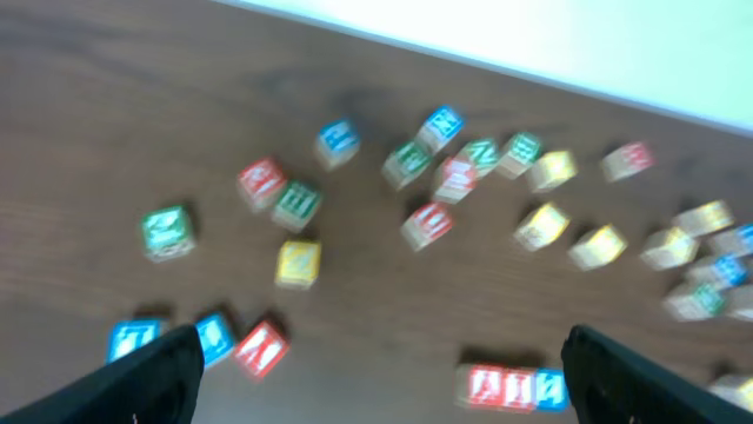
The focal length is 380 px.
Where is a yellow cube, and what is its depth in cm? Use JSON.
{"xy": [297, 260], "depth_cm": 32.0}
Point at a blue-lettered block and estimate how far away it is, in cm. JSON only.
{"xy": [137, 331], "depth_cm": 27.9}
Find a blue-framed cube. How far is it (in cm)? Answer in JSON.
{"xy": [553, 399], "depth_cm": 32.9}
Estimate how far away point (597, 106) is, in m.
0.497
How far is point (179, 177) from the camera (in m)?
0.352
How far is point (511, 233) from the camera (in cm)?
40.8
